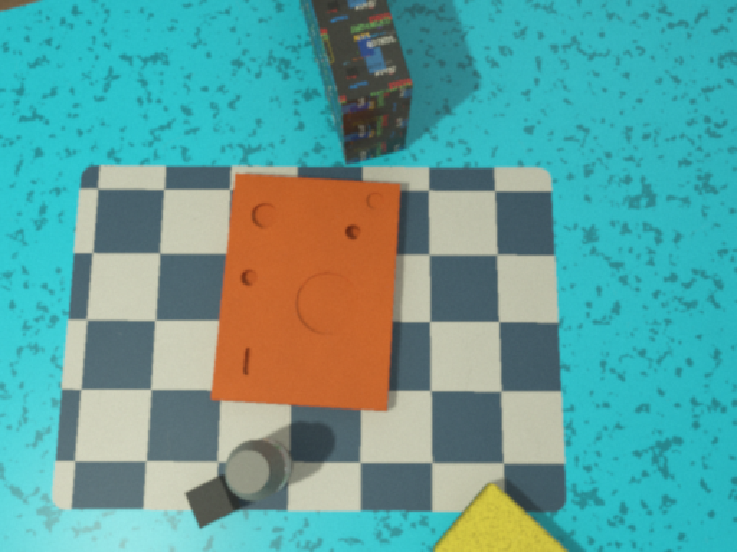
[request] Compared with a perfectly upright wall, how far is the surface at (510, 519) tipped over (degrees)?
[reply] 90
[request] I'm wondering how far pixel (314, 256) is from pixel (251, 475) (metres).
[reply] 0.20
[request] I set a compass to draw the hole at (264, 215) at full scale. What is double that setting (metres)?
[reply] 0.02
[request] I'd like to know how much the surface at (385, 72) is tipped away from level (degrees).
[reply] 0
